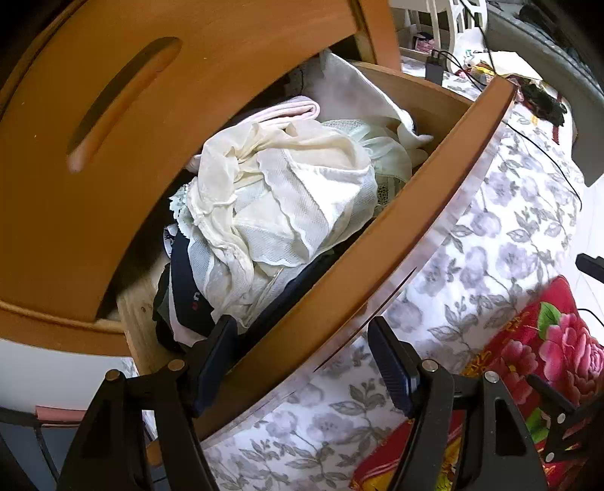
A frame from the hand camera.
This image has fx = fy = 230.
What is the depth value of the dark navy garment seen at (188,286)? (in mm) 136 mm
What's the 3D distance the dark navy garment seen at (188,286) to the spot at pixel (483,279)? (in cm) 36.7 cm
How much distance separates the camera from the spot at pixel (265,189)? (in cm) 12.7 cm
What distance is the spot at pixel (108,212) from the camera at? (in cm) 11.8 cm
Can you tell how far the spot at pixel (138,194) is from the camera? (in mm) 129 mm
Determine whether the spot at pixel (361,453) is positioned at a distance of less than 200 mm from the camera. no
